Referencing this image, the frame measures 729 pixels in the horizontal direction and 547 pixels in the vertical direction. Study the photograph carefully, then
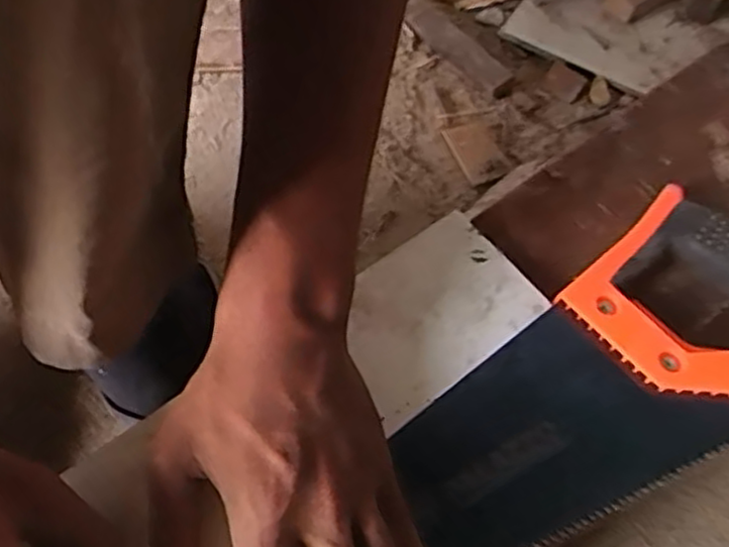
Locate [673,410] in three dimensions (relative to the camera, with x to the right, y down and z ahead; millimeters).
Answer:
(140, 65, 339)

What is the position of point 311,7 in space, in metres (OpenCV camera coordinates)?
(-0.022, -0.100, 0.290)

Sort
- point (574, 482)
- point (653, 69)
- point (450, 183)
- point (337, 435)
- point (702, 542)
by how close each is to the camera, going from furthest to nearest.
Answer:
point (653, 69), point (450, 183), point (702, 542), point (574, 482), point (337, 435)

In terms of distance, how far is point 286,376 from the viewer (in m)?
0.279

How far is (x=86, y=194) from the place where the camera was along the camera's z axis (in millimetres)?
210

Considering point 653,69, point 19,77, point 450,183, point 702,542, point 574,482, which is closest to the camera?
point 19,77

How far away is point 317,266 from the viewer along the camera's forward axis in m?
0.292

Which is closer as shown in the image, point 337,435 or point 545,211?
point 337,435

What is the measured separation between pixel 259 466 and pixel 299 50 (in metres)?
0.162

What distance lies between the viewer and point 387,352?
13.37 inches

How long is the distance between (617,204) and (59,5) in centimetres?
32.5

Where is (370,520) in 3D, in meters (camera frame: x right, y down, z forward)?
(0.001, 0.096, 0.266)

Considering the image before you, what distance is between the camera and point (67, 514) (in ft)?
0.818

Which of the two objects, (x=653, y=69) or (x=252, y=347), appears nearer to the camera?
(x=252, y=347)

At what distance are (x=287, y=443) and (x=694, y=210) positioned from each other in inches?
9.82

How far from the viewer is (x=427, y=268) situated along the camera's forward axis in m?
0.368

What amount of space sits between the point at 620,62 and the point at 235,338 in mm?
429

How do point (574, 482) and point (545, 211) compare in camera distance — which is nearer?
point (574, 482)

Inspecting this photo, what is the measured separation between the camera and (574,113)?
0.568 meters

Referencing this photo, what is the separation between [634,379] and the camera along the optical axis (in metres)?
0.346

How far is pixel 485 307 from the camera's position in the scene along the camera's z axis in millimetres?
361

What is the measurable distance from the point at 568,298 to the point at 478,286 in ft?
0.142

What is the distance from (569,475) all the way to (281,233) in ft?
0.543
